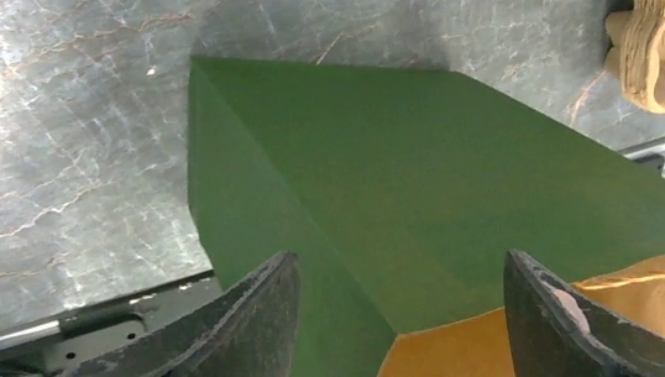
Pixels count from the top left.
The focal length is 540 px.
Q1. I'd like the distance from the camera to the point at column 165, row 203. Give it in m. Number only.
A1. 0.396

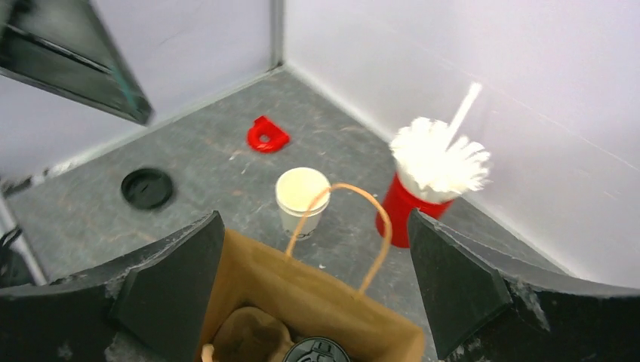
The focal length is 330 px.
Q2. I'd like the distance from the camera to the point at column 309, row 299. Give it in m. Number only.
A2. 0.360

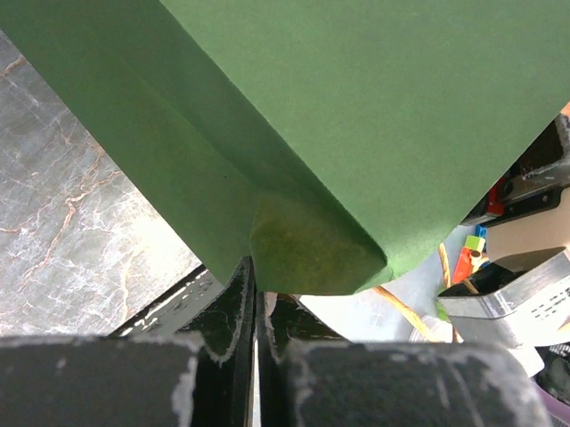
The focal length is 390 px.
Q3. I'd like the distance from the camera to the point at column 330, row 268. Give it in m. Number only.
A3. 0.105

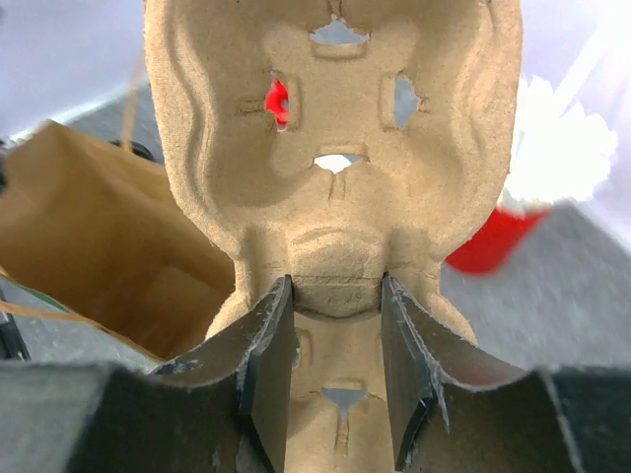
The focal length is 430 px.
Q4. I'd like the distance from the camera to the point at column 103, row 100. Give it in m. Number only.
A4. 0.731

